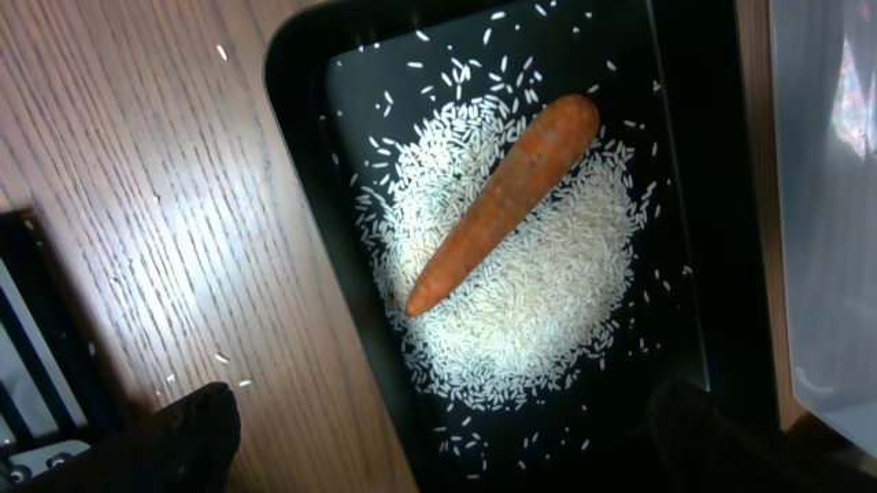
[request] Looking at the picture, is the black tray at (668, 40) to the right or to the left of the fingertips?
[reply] right
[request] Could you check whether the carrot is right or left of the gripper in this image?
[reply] right
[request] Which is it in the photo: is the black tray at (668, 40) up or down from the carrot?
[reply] up
